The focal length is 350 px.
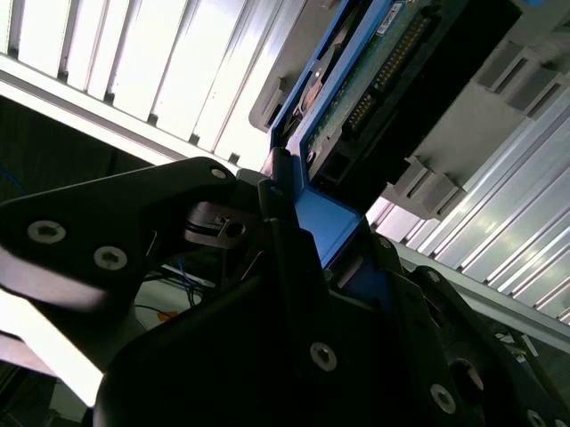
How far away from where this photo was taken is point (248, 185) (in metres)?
0.121

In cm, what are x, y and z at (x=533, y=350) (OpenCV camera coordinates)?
(119.9, 67.2, 167.8)

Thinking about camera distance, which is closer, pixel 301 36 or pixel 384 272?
pixel 384 272

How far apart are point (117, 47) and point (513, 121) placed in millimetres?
340

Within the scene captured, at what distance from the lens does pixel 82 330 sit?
0.218ft

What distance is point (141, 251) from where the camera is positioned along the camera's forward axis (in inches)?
2.92

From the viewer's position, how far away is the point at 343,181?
124 mm

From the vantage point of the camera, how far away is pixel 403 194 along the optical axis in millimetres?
318

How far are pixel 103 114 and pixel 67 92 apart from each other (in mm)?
33

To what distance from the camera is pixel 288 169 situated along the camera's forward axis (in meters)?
0.144

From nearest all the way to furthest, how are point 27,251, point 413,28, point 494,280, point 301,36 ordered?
point 27,251, point 413,28, point 301,36, point 494,280

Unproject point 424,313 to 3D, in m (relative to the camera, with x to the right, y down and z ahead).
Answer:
(0.036, 0.026, 0.090)

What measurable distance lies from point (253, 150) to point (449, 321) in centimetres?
25.3

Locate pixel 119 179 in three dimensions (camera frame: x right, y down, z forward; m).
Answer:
(-0.042, -0.008, 0.090)

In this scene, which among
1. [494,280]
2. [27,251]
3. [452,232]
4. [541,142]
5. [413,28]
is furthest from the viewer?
[494,280]

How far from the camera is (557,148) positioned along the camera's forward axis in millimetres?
319

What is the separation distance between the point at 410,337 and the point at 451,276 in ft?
1.185

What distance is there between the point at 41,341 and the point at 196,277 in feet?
3.787

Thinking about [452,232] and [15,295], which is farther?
[452,232]

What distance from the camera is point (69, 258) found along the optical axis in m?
0.065

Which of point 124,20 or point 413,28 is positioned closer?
point 413,28

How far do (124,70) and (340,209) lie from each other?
257mm

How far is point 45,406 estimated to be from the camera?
186.8 cm
